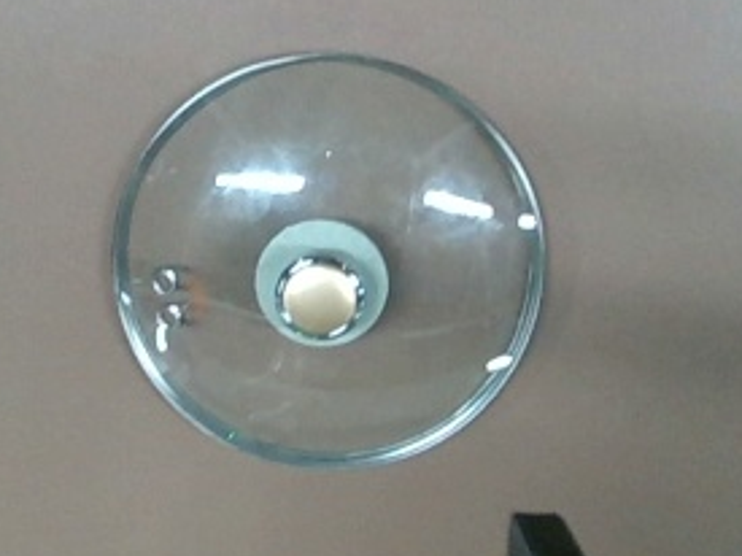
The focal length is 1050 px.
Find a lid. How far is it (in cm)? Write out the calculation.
Location: (209, 298)
Opposite edges: (111, 260), (546, 260)
Apparent size = 546 - 111 = 435 px
Actual size ≈ 24.5 cm
Depth = focal length * actual size / apparent size = 1050 * 24.5 / 435 = 59.1 cm
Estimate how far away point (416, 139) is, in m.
0.577
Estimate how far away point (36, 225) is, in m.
0.601
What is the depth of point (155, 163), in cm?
58.9
